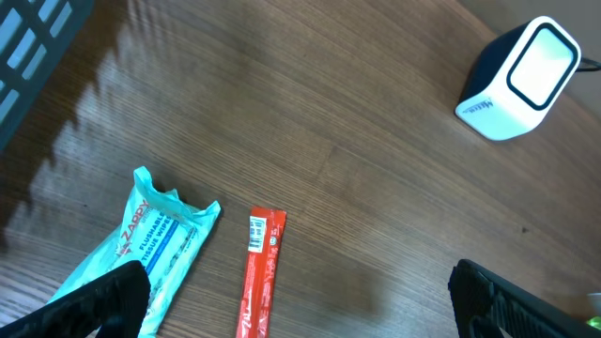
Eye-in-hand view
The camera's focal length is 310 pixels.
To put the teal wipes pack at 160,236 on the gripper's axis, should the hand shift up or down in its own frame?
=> In the tool frame, the vertical direction toward the teal wipes pack at 160,236 is down.
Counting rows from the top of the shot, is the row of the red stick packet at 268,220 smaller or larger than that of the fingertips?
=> The row number is smaller for the red stick packet at 268,220.
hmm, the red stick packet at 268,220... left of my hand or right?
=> Pretty sure it's left.
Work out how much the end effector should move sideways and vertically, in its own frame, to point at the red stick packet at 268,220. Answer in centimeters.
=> You'd move 3.2 centimeters to the left and 10.2 centimeters down.
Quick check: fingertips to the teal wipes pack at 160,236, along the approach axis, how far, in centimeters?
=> 12.2 centimeters.
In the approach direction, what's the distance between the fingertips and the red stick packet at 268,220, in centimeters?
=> 17.4 centimeters more.
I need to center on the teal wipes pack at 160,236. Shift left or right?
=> left
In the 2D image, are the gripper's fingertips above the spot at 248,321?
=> Yes.
